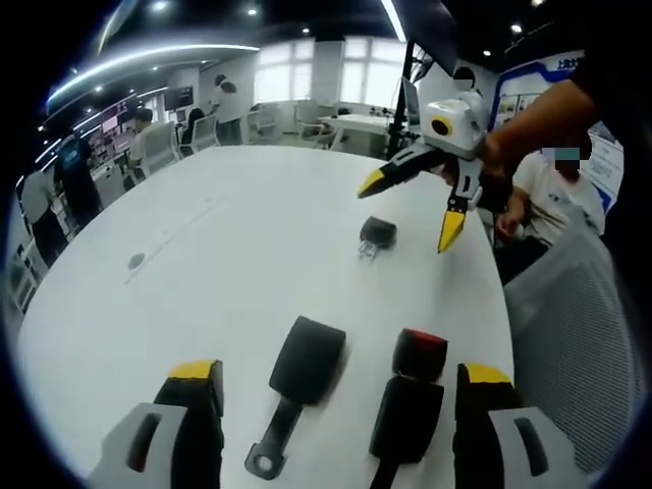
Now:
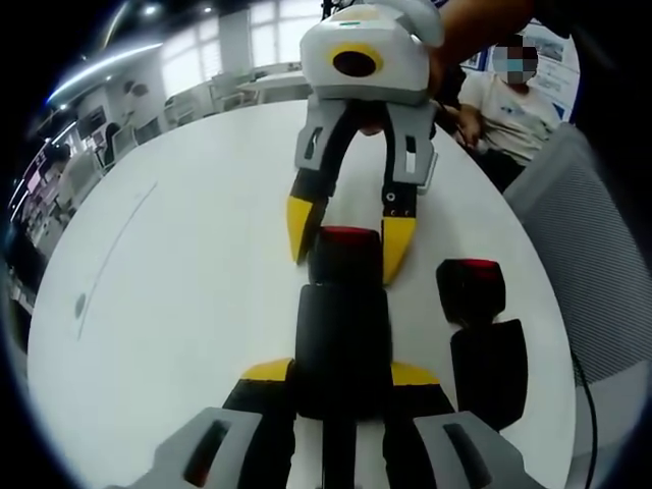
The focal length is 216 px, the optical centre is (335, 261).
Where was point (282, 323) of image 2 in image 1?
[283, 331]
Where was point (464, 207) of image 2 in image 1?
[456, 292]
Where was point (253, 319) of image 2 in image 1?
[266, 322]
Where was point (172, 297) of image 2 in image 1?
[218, 290]
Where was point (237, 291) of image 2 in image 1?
[263, 303]
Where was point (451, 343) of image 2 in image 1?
[387, 385]
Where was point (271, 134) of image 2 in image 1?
[329, 188]
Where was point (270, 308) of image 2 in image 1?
[280, 320]
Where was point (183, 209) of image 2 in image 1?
[244, 230]
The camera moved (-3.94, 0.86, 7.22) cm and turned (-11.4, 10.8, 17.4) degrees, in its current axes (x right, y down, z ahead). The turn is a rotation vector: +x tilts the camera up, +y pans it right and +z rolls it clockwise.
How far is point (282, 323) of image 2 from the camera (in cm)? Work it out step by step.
Match in image 1: (283, 331)
Lens distortion: small
Corrected for the turn = (283, 331) rotated by (11.4, -10.8, -17.4) degrees = (259, 307)
Parallax in x = 259 - 282 = -23 px
Pixels from centre = 259 - 335 = -76 px
Depth = (focal length * move right - pixels from centre * move ahead) / parallax = (216 * (-3.94) - (-76) * 7.22) / (-23) = (-851.04 - (-548.72)) / (-23) = -302.32 / (-23) = 13.1 cm
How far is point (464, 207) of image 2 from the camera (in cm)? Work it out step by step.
Match in image 1: (456, 292)
Lens distortion: too large to triangulate
Depth by eye ≈ 21.8 cm
